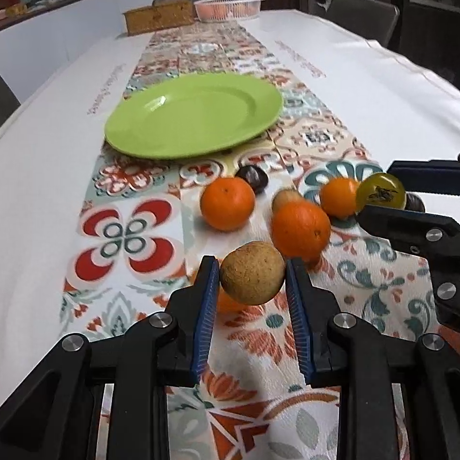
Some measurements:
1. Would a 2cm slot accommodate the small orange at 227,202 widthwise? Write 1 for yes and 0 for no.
0
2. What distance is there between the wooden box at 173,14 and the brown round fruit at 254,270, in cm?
108.4cm
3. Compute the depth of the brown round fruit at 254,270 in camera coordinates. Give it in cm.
12.1cm
